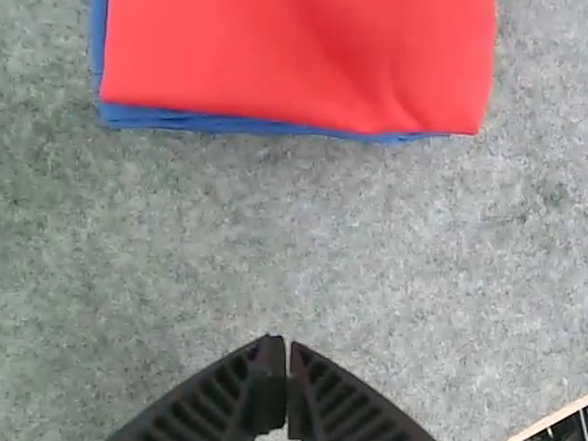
Give me the range from the camera to the point at (120, 67). A rough figure will do.
~22cm
From the camera, how far is the point at (398, 317)? A rough figure will do.
~28cm
Under 61cm from the camera, the point at (225, 331)? True or false?
true
Estimate the distance from the camera to the point at (268, 161). A rough figure will do.
~27cm
Next, the distance between the point at (398, 317) and the point at (225, 331). A rough figure will do.
~8cm
Checking: how far is the point at (120, 67) from the point at (268, 161)? A rough figure will do.
~7cm
Could you check if the point at (334, 434) is closer to the camera than 5cm? True or false?
false
